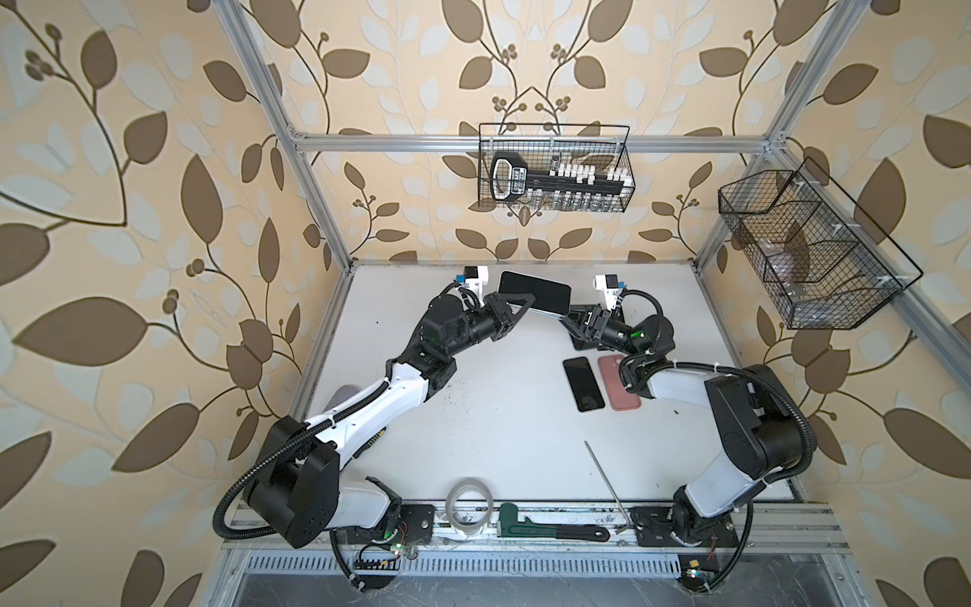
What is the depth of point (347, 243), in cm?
121.2
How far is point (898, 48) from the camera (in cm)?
64.6
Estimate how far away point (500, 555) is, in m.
0.720
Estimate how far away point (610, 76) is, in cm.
82.7
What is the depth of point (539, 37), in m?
0.774
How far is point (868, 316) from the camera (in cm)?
65.8
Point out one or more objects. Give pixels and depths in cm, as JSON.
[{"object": "middle phone in pink case", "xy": [586, 394], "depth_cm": 93.3}, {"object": "thin metal rod", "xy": [627, 521], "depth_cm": 75.4}, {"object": "clear tape roll", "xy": [471, 529], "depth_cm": 72.7}, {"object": "green black pipe wrench", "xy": [509, 526], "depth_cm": 73.9}, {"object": "black socket set holder", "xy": [510, 180], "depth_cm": 85.2}]
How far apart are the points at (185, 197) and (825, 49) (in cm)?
125.5
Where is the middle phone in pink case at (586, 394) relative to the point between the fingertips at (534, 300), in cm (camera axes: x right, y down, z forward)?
14.9, 23.7, 20.3
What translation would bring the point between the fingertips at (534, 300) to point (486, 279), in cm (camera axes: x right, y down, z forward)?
-9.4, -3.9, -1.1
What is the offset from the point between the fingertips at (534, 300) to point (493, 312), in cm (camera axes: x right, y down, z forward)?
-8.0, 2.3, -6.7
